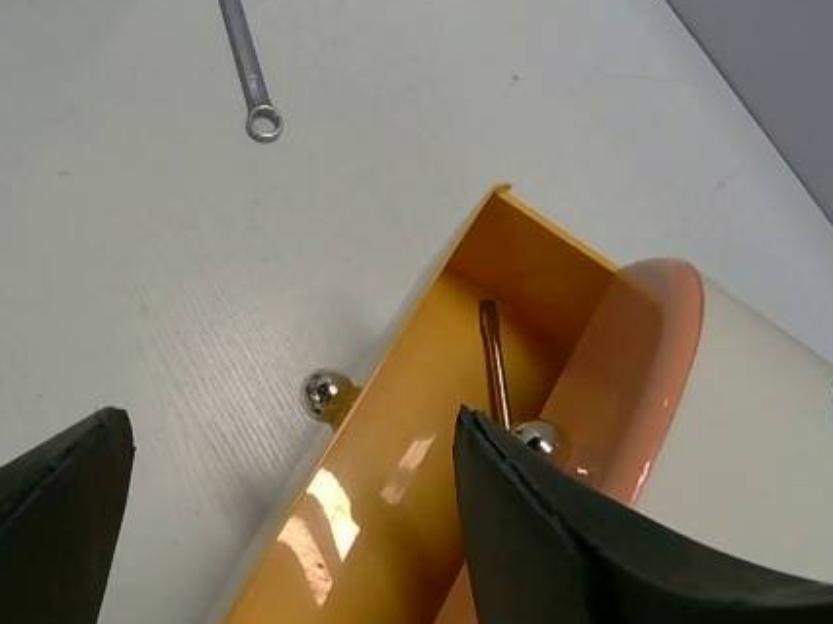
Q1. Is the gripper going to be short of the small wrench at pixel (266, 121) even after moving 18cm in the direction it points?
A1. yes

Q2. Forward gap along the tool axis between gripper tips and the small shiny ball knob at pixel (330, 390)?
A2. 102mm

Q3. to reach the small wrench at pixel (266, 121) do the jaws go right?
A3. no

